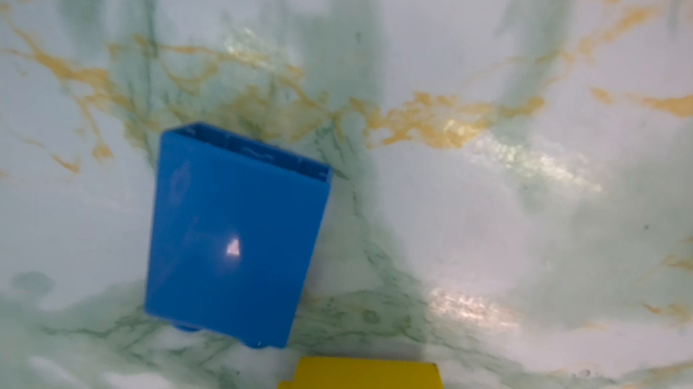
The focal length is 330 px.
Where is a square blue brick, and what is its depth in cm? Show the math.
Pixel: (239, 194)
Edge pixels: (154, 215), (310, 258)
Apparent size = √((310 − 154)² + (258 − 215)²) = 162 px
Actual size ≈ 3.2 cm
Distance from the camera = focal length × actual size ÷ apparent size = 330 × 3.2 ÷ 162 = 6.5 cm
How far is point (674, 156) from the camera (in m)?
0.08
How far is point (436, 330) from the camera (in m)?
0.10
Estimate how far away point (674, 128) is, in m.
0.08
